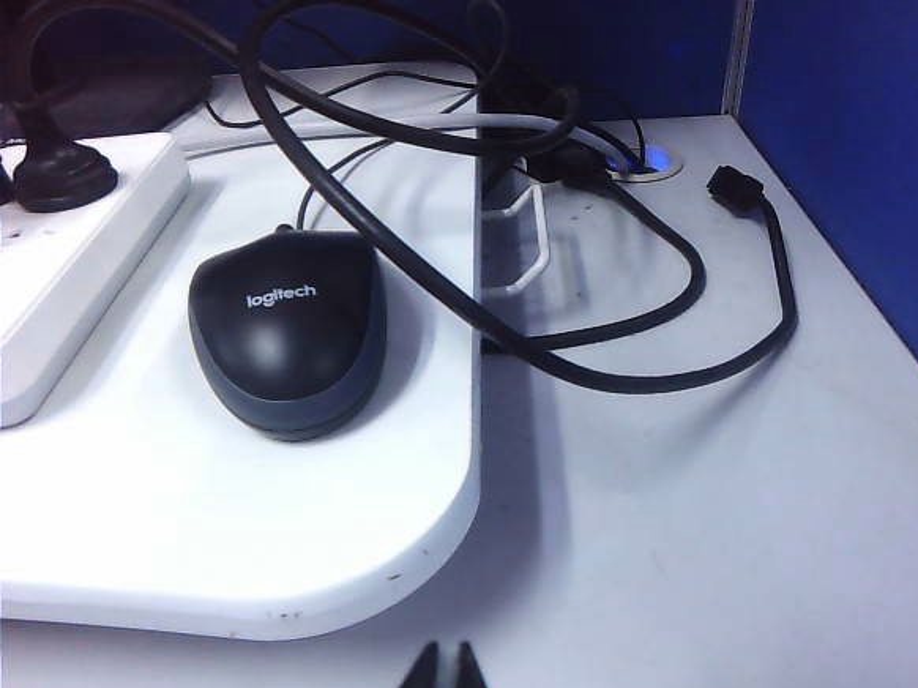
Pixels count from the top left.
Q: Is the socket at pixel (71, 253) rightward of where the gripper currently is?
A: no
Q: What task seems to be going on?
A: It isn't clear, but it may involve handling the black cables or plugs on the desk.
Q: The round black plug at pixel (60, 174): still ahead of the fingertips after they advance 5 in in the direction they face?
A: yes
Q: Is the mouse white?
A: No, the mouse is black and dark grey.
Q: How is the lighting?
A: Bright, with overexposed white surfaces.
